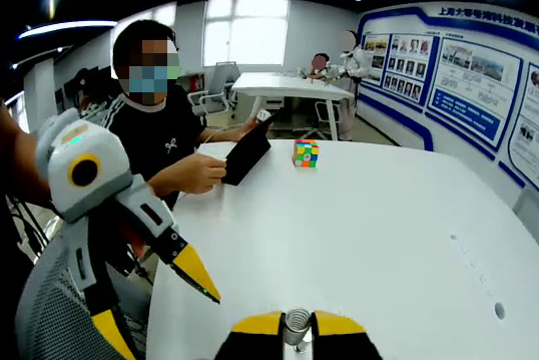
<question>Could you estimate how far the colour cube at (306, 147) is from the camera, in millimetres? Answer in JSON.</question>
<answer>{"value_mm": 502}</answer>
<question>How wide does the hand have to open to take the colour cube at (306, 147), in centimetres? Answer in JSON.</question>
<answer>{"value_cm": 6.0}</answer>
